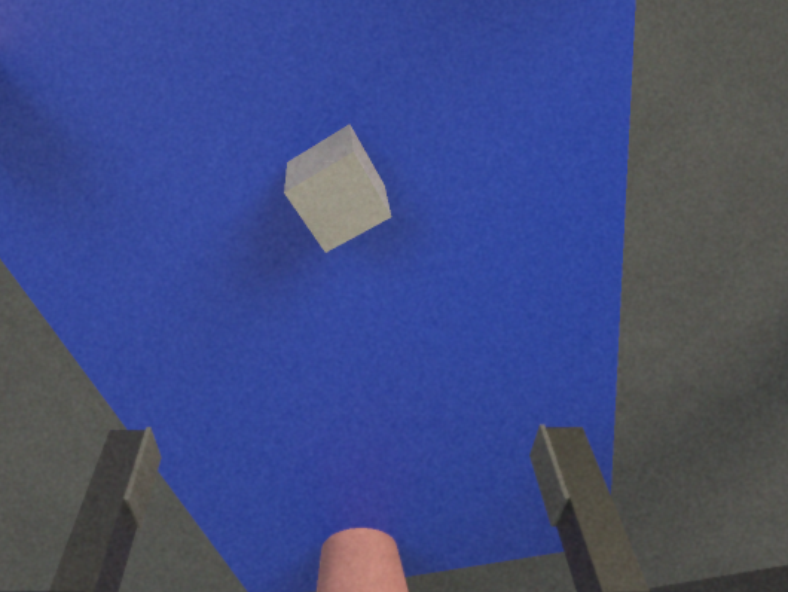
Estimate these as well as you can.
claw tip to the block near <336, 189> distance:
0.11m.
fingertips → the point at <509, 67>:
0.17m.
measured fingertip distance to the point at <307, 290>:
0.15m.
